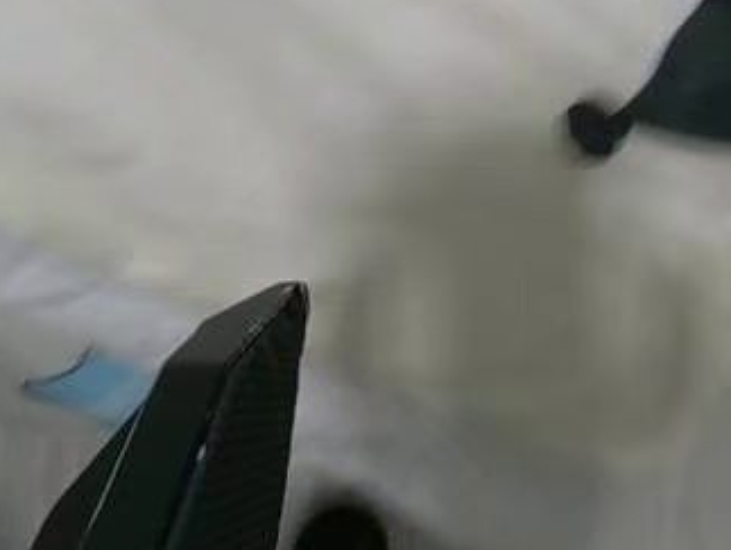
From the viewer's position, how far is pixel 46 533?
0.077 m

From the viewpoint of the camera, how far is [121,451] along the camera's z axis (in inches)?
3.25

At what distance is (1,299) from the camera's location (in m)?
0.304

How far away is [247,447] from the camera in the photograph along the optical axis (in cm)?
9.2

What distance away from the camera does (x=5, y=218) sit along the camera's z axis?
11.08 inches

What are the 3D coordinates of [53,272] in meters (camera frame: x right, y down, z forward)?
(-0.092, -0.001, 0.290)

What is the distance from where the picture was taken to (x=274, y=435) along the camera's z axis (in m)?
0.102

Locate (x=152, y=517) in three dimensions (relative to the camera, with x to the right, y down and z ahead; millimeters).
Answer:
(-16, 19, 76)

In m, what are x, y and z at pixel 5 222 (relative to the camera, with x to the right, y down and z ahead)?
(-0.103, -0.016, 0.282)

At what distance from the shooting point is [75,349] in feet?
1.036

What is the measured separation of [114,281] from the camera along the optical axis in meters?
0.286

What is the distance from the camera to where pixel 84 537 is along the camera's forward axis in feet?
0.248
